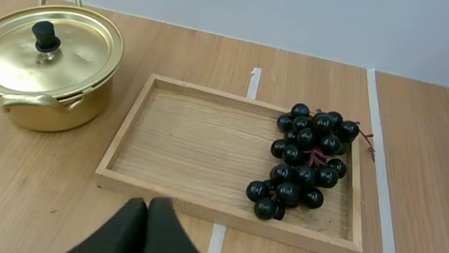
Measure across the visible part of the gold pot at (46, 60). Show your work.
Actual size: about 16.4 cm
Edge pixels: (5, 17), (102, 109)
Apparent size = sqrt((102 - 5)^2 + (109 - 17)^2) = 134 px
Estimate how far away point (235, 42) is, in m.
0.566
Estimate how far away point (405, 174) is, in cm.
41.9
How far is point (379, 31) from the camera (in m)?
0.502
